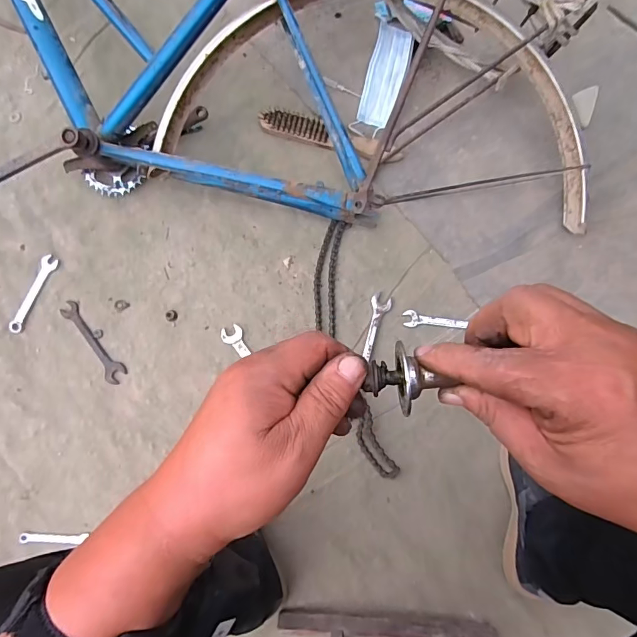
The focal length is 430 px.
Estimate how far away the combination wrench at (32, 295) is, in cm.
75.0
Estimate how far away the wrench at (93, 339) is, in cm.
73.5
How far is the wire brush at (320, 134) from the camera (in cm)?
76.0
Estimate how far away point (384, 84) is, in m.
0.76
